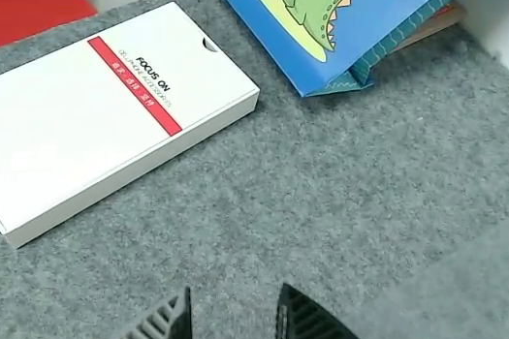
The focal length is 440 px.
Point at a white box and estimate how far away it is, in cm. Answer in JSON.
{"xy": [92, 112], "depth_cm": 26.3}
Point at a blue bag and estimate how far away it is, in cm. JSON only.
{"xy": [346, 36], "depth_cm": 28.3}
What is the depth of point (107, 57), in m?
0.280
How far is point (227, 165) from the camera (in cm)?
28.7
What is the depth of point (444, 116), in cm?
33.2
